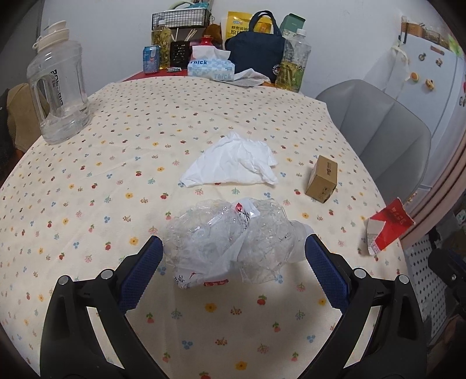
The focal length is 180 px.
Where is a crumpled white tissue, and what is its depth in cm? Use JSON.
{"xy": [233, 165], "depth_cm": 18.7}
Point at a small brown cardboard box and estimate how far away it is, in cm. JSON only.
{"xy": [322, 182], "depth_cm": 17.1}
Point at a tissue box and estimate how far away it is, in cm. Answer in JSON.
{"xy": [211, 67], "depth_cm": 43.4}
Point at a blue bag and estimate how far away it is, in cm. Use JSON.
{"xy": [256, 52], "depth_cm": 48.5}
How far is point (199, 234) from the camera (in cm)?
11.5
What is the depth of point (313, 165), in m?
0.235
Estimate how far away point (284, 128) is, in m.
0.301
